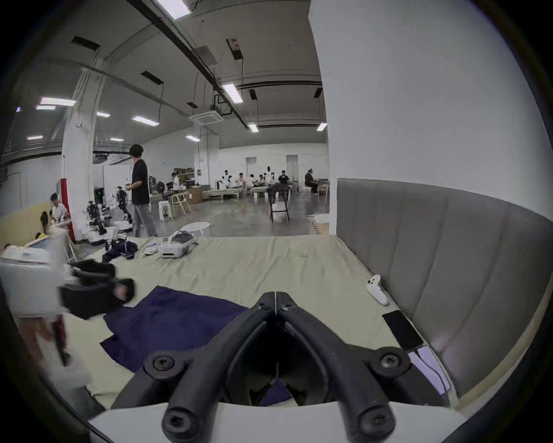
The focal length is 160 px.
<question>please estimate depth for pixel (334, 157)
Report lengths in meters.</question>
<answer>1.221</answer>
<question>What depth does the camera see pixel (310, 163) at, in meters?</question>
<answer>7.427</answer>
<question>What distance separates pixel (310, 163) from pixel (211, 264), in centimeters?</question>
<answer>758.6</answer>
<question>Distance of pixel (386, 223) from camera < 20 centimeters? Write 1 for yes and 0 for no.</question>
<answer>0</answer>
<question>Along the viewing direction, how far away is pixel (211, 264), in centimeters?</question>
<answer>74.1</answer>
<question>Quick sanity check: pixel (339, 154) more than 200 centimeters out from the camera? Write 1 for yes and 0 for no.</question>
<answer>0</answer>
